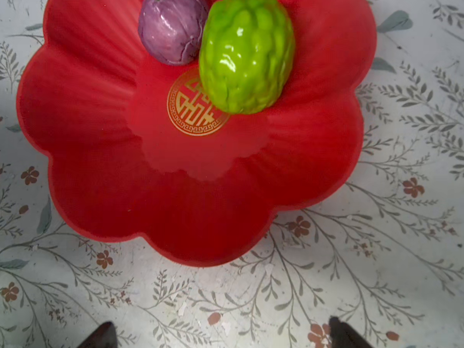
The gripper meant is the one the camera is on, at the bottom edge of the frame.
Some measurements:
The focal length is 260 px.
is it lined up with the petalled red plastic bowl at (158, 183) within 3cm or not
nope
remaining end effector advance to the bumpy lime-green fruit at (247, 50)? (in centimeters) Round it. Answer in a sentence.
The along-axis distance from the fingertips to the bumpy lime-green fruit at (247, 50) works out to 12cm.
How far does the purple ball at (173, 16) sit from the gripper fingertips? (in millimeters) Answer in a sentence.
The Euclidean distance from the gripper fingertips to the purple ball at (173, 16) is 197mm.
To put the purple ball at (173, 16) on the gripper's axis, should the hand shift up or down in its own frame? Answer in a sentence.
In the gripper's own frame, pointing straight at the purple ball at (173, 16) requires the gripper to move up.
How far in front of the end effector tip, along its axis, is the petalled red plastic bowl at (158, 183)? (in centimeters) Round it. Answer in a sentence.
For the fingertips to be even with the petalled red plastic bowl at (158, 183), the arm must advance 13cm.
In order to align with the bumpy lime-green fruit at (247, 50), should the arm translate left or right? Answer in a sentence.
To grasp the bumpy lime-green fruit at (247, 50), the jaws have to slide right.
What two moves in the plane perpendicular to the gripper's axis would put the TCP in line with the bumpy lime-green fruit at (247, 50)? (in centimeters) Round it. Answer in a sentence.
The in-plane displacement from the gripper axis to the bumpy lime-green fruit at (247, 50) amounts to 2cm to the right and 9cm up.
